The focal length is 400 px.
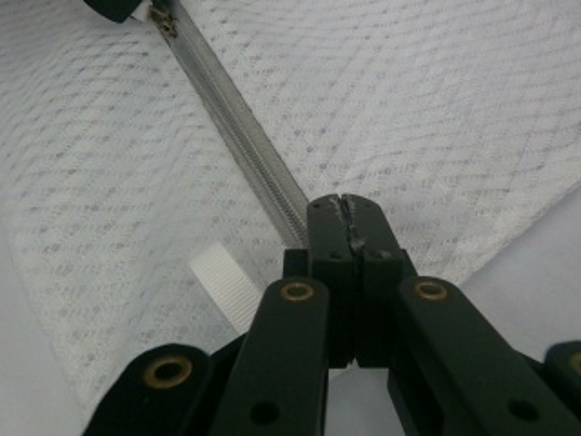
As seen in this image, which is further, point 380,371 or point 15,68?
point 15,68

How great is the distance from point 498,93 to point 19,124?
173mm

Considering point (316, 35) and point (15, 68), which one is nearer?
point (316, 35)

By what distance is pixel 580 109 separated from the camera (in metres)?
0.113

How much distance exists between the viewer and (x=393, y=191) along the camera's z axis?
0.115 metres

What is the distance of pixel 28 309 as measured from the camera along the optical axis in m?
0.131

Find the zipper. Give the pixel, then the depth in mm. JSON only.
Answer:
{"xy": [236, 124], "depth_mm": 137}

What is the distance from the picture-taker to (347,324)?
0.243 ft

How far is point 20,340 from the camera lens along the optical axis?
127mm

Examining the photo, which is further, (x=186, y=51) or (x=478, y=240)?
(x=186, y=51)

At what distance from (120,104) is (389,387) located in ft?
0.439

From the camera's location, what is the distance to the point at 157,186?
133mm

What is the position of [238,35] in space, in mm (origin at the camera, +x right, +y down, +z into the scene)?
(-20, -71, 156)

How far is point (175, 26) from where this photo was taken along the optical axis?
0.163 metres

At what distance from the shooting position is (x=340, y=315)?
0.074 meters

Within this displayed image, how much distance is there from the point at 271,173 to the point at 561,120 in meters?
0.090

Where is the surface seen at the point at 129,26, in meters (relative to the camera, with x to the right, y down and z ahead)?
(-0.066, -0.080, 0.168)
